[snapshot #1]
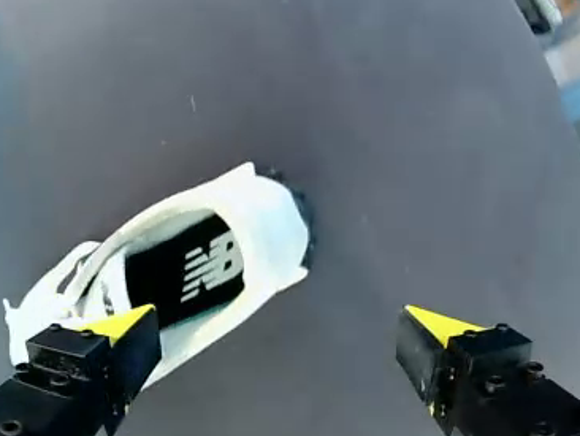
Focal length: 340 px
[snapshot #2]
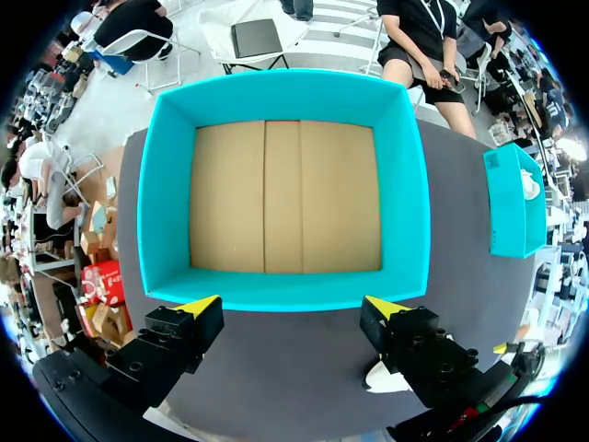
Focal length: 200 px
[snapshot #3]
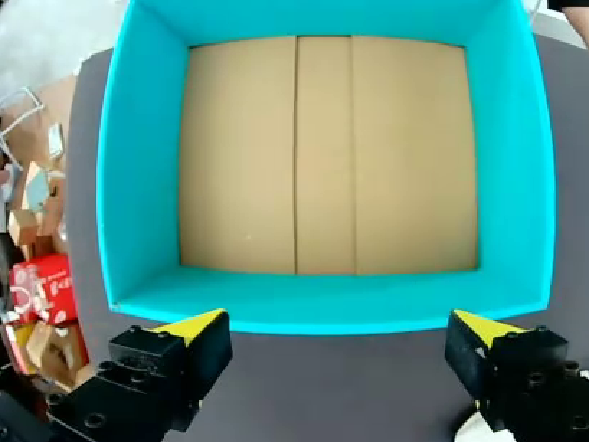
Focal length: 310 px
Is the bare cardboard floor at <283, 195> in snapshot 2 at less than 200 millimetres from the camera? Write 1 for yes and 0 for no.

0

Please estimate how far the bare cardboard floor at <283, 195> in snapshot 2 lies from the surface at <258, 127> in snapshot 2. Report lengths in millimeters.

140 millimetres

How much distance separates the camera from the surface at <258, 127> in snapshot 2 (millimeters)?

329 millimetres

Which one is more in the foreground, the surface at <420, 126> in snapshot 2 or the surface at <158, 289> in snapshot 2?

the surface at <158, 289> in snapshot 2

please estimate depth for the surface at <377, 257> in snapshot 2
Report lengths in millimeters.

334 millimetres

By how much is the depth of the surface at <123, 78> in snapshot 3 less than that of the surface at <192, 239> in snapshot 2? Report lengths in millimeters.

101 millimetres

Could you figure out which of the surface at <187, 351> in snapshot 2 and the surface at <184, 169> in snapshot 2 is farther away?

the surface at <184, 169> in snapshot 2

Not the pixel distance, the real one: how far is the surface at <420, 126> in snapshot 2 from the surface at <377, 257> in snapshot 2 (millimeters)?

324 millimetres

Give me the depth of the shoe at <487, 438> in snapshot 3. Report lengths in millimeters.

322 millimetres

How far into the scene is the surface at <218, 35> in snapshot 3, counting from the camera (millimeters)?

313 millimetres

